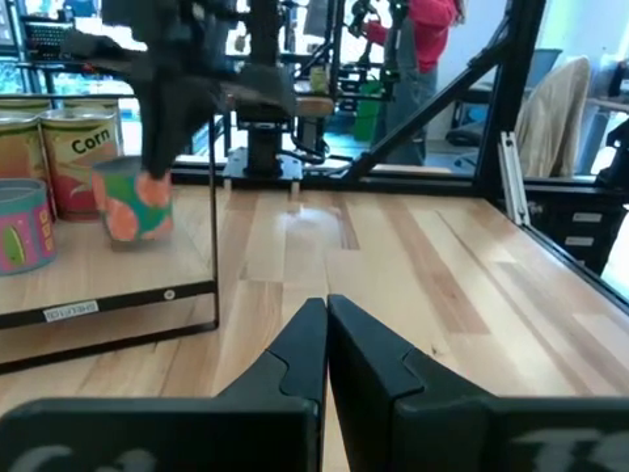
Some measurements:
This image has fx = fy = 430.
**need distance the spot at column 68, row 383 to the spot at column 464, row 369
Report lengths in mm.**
282 millimetres.

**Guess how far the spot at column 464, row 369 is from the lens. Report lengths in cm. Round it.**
32 centimetres.

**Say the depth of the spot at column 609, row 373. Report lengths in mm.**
333 millimetres.

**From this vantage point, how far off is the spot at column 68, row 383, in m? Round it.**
0.27 metres.

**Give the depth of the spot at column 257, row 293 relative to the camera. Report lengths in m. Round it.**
0.39 metres.

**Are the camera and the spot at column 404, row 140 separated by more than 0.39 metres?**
Yep.

